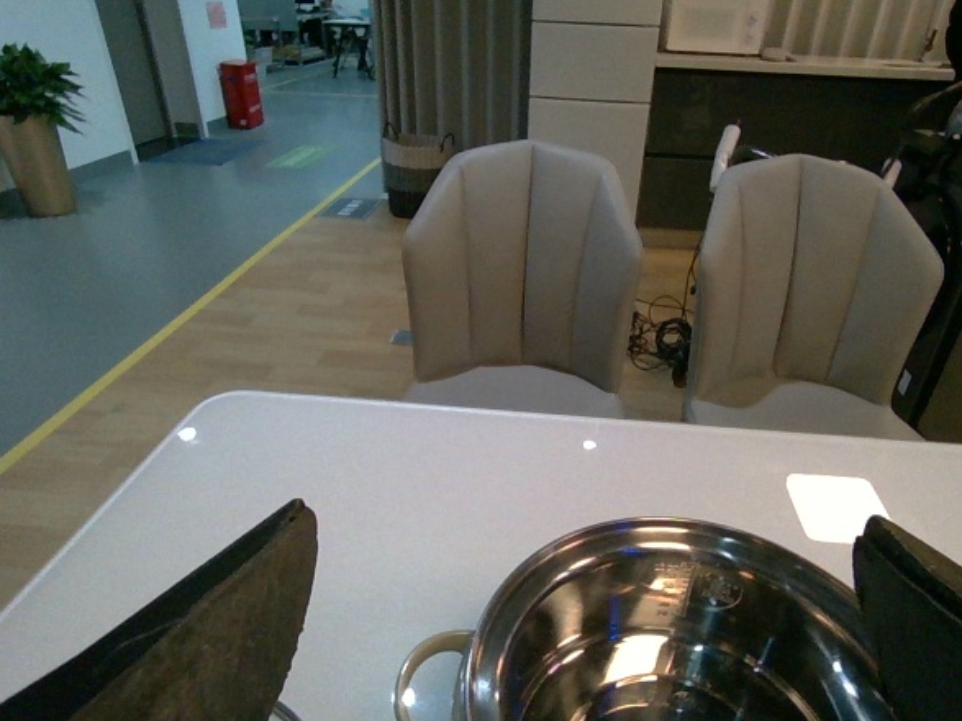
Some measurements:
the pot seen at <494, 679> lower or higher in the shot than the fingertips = lower
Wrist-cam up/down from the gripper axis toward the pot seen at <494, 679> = down
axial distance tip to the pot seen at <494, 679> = 5.4 inches
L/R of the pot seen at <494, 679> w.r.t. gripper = left
